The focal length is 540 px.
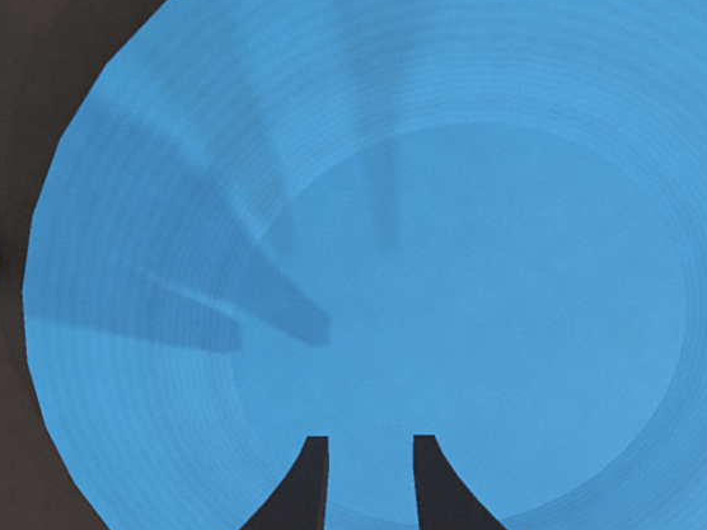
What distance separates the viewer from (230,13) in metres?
0.119

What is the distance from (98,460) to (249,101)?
0.371ft

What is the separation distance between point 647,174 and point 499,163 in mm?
40

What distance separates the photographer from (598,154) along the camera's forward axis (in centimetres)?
14.2

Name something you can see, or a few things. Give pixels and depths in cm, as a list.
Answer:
- plate (426, 252): 15.1 cm

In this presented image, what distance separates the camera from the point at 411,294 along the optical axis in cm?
15.6

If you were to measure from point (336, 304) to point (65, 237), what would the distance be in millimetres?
71

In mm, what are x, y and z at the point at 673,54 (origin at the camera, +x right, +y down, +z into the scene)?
(76, -50, 125)

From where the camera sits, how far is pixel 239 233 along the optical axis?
0.480 feet

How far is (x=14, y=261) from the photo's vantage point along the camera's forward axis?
155mm

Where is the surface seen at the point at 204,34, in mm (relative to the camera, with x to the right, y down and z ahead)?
(-33, -51, 120)

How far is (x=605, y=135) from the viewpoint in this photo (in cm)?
13.8

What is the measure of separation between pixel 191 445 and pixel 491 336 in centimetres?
9.6

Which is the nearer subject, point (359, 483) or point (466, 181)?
point (466, 181)

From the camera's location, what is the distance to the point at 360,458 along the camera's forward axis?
17.8 centimetres

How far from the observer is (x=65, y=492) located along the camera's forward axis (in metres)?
0.185
